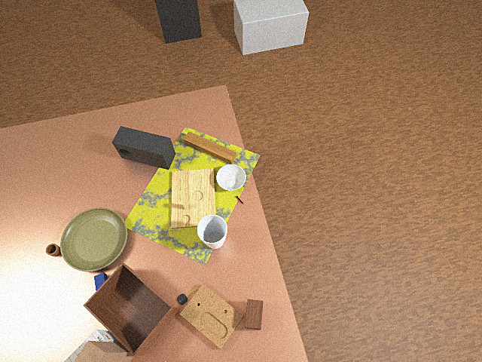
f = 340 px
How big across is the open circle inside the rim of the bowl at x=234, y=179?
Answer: 8.0 cm
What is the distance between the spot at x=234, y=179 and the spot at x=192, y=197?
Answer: 13.2 cm
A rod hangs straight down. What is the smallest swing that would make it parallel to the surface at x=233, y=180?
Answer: 89 degrees
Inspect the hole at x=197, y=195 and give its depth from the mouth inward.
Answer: 0.5 cm
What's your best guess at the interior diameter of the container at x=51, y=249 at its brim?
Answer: 2.3 cm
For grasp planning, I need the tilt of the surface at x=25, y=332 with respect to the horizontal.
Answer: 0 degrees
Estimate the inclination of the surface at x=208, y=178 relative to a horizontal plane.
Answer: 0 degrees
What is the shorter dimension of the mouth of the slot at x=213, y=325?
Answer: 3.1 cm
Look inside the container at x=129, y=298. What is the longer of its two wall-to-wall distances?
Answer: 15.6 cm
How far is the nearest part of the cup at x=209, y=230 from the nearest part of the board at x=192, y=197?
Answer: 1.6 cm
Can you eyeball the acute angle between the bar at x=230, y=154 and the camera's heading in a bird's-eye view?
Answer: 62 degrees
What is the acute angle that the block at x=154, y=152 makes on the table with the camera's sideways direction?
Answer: 16 degrees
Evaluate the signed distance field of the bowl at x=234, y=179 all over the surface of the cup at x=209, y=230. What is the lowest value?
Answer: 10.8 cm
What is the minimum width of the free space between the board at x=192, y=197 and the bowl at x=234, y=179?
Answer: 1.7 cm
